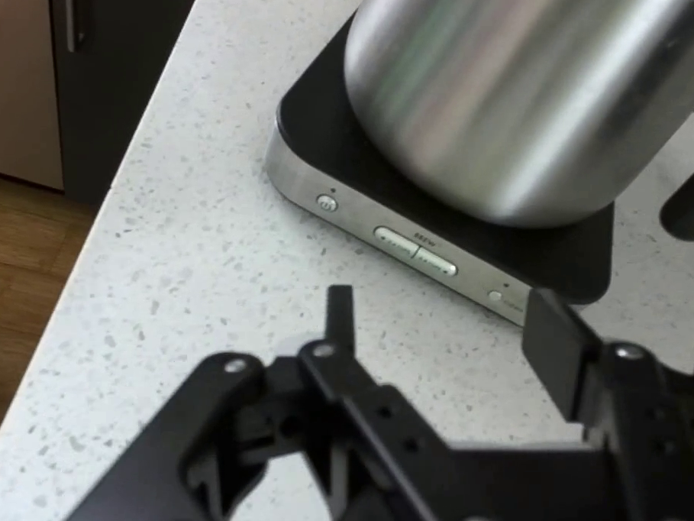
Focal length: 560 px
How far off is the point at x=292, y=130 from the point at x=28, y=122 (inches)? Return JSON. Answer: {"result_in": 37.7}
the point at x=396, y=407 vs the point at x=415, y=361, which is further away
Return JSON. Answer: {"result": "point at x=415, y=361"}
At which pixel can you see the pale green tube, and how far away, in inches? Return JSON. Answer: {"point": null, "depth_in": null}
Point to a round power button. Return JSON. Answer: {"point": [327, 203]}
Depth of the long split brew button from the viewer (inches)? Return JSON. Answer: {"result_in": 9.9}
